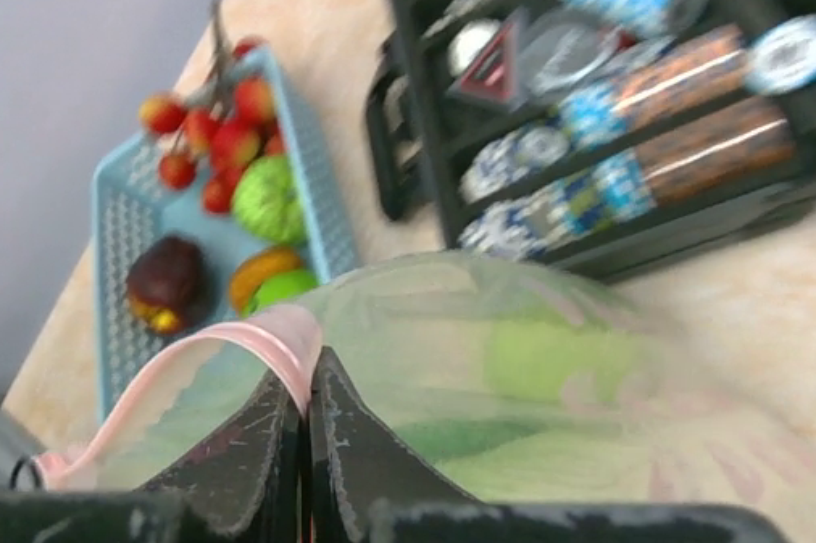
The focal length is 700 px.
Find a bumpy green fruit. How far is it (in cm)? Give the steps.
Position in the image: (266, 207)
Endpoints: (255, 163), (275, 242)
Apparent span = sqrt((275 - 255)^2 + (242 - 163)^2) = 81 px
Actual span ≈ 6.4 cm
Depth = focal length * actual span / apparent span = 700 * 6.4 / 81 = 55.3 cm
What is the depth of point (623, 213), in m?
0.382
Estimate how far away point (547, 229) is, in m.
0.399
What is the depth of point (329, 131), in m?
0.617
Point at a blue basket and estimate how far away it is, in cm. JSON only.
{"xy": [142, 211], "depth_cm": 67.4}
